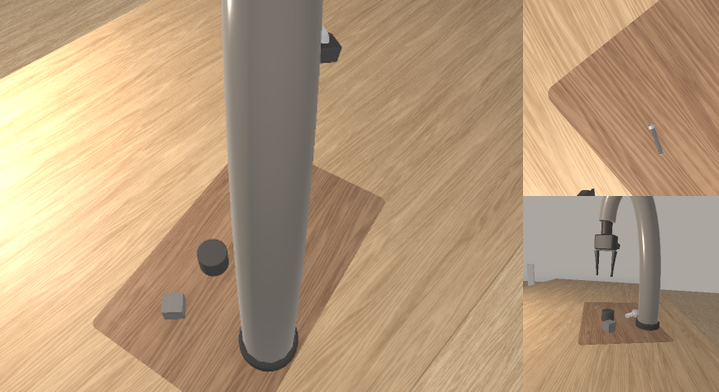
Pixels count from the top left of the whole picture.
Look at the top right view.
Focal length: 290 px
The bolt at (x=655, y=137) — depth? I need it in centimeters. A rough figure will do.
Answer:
30 cm
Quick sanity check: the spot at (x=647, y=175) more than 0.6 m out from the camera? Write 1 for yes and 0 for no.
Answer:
0
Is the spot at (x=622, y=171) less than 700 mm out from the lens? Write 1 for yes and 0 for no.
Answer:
1
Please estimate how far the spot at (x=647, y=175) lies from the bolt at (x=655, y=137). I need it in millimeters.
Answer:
47 mm
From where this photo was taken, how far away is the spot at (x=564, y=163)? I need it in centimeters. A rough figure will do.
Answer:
34 cm
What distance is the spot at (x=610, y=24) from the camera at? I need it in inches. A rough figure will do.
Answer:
12 in
